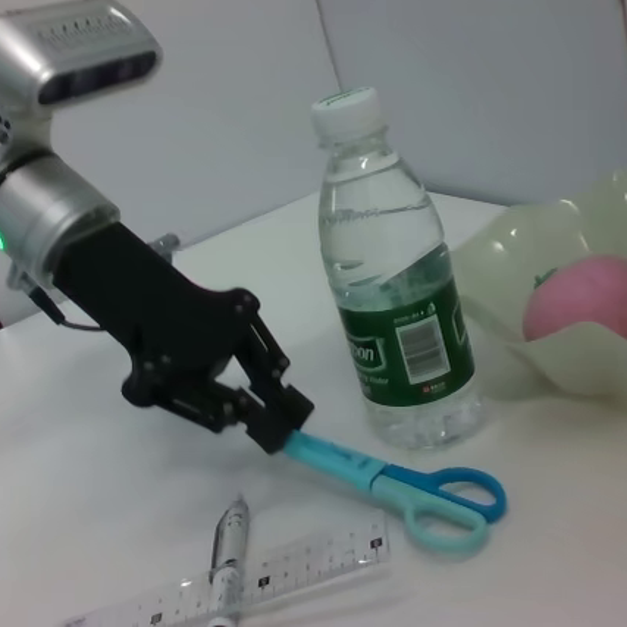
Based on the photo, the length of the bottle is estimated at 17.8 cm.
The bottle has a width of 5.8 cm.
